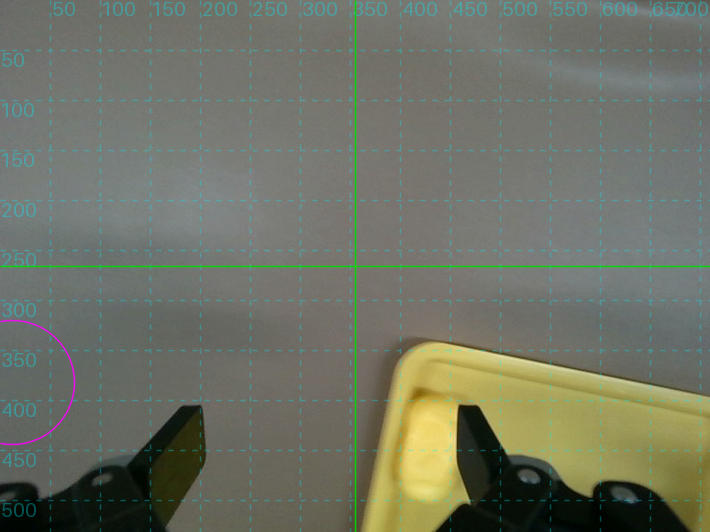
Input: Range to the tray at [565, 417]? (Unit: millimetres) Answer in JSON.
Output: {"estimate_mm": 399}
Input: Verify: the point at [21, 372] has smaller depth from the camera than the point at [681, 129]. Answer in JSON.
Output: {"estimate": false}
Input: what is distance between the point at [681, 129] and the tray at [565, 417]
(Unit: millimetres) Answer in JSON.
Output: {"estimate_mm": 282}
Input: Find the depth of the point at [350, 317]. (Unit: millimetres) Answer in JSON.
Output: {"estimate_mm": 414}
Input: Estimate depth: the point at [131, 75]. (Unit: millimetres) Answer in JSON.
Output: {"estimate_mm": 428}
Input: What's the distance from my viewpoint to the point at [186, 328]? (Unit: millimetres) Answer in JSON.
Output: {"estimate_mm": 429}
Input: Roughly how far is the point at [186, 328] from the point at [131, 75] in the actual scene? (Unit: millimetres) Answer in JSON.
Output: {"estimate_mm": 260}
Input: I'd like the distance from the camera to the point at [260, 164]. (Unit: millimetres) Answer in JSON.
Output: {"estimate_mm": 418}
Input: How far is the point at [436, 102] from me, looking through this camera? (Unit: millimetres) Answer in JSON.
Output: {"estimate_mm": 402}
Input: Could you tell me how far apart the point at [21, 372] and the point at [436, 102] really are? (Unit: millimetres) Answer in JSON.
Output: {"estimate_mm": 503}
